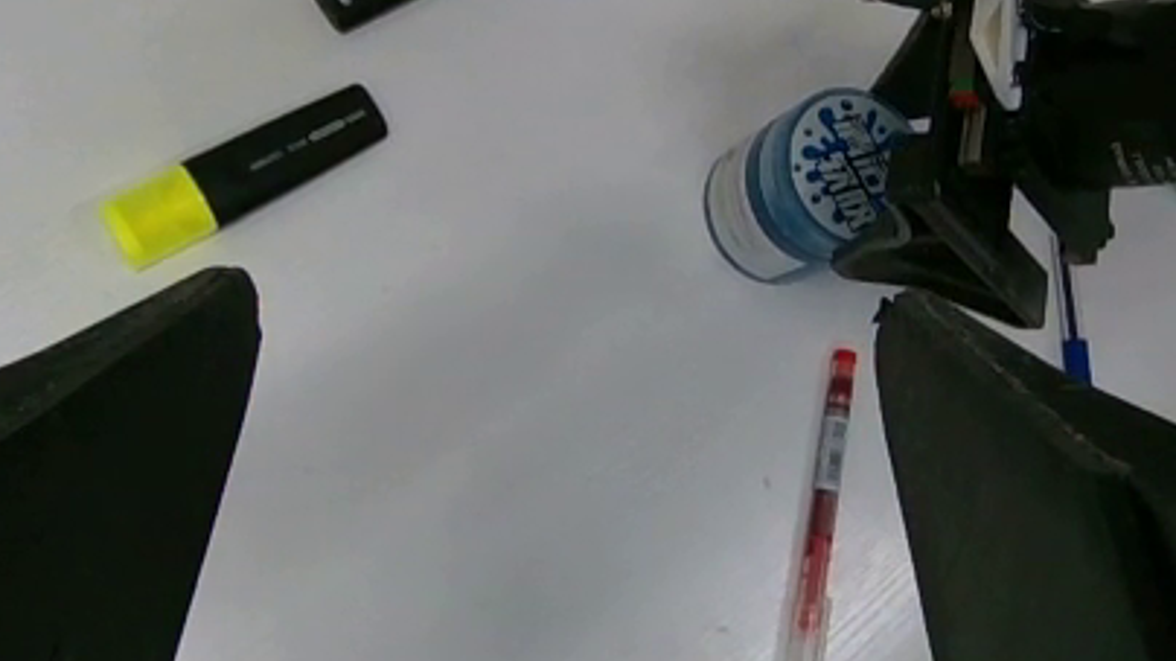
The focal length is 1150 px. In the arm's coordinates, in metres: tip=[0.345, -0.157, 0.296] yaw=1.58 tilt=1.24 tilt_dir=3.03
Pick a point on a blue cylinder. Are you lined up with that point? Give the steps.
Blue cylinder: pixel (810, 196)
Going straight down, the gripper lands at: (328, 472)
Error right in the picture ≈ 0.157 m
Error up in the picture ≈ 0.099 m
Picture right, in the arm's axes = (cos(yaw), sin(yaw)) = (cos(1.58), sin(1.58)) = (-0.009, 1.000)
Picture up, in the arm's axes = (-sin(yaw), cos(yaw)) = (-1.000, -0.009)
Move = error right × picture right + error up × picture up = 0.157 × (-0.009, 1.000) + 0.099 × (-1.000, -0.009) = (-0.100, 0.156) m
Goal = tip + move = (0.345, -0.157) + (-0.100, 0.156) = (0.245, -0.001) m
Length of the move = √((-0.100)² + 0.156²) = 0.185 m
Lined up (within 0.02 m)? 0.185 ≥ 0.02, so no
